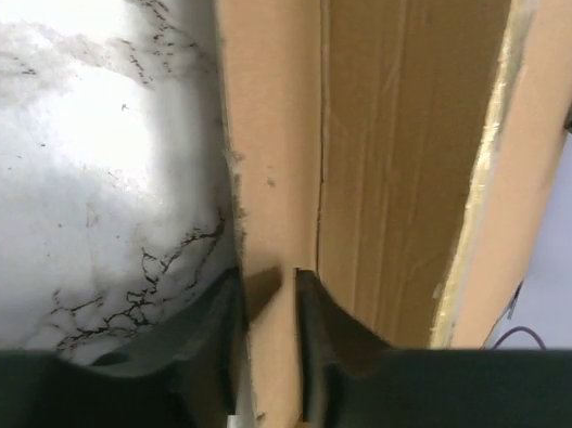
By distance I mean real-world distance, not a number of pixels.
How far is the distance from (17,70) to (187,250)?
6.6 cm

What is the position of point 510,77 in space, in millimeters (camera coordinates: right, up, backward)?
(60, 36, -113)

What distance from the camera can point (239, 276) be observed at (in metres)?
0.13

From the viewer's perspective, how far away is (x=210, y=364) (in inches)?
3.00

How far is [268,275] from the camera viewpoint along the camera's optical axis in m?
0.14

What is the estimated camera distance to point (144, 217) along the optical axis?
117 millimetres

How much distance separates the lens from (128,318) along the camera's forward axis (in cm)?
12.3

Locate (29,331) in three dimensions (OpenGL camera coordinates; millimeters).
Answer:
(-62, -28, -101)

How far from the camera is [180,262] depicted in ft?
0.43

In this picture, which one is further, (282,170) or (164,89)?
(282,170)

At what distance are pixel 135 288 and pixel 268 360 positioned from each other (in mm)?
61

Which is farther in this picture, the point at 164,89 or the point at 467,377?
the point at 164,89

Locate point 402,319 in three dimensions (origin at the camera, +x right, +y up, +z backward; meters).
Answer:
(0.040, -0.036, -0.144)

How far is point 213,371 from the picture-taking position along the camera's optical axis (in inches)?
3.14

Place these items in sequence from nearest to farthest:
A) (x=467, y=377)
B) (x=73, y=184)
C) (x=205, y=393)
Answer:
(x=467, y=377)
(x=205, y=393)
(x=73, y=184)

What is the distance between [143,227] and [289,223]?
0.161 ft

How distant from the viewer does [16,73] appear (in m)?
0.08

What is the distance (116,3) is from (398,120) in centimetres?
8.2

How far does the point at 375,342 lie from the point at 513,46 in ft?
0.27

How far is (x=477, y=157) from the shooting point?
118mm

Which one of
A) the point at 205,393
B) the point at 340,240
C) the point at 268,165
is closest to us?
the point at 205,393

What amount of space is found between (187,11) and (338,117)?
0.06 metres

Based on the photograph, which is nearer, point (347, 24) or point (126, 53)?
point (126, 53)
